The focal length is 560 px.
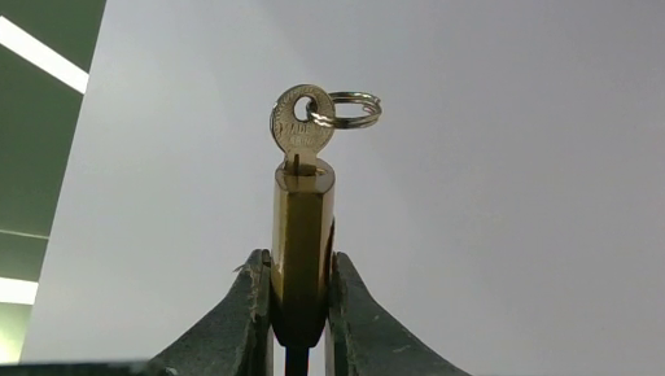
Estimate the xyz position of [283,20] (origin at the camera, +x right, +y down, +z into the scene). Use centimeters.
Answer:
(-7.1, -23.8, 79.5)

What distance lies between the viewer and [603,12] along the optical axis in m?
0.705

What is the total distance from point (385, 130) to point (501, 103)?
14.6cm

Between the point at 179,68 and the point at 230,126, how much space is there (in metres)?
0.126

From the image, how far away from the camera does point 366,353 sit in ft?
0.271

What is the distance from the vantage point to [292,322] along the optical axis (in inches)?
4.75

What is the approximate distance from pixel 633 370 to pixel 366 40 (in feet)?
1.667

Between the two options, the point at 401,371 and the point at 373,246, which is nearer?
the point at 401,371

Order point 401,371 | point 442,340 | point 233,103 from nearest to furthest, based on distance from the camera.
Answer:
point 401,371, point 442,340, point 233,103

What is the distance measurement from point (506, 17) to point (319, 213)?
0.692 metres

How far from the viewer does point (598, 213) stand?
66.1cm

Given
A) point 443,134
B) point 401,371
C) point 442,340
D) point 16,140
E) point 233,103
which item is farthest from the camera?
point 16,140

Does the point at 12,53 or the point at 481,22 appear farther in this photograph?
the point at 12,53

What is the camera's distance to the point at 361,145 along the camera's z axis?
736 millimetres

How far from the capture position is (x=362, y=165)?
2.396ft

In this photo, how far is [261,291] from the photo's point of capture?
0.114 m

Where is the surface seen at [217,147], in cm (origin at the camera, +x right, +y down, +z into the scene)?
(-16.2, -5.7, 77.3)

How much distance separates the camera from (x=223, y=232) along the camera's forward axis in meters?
0.746

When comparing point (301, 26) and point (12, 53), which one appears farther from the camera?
point (12, 53)

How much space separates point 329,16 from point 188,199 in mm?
320

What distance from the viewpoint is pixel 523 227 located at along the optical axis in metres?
0.675

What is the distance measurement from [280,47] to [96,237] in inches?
14.81

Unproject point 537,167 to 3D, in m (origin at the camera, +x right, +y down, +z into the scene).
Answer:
(0.245, -0.024, 0.685)
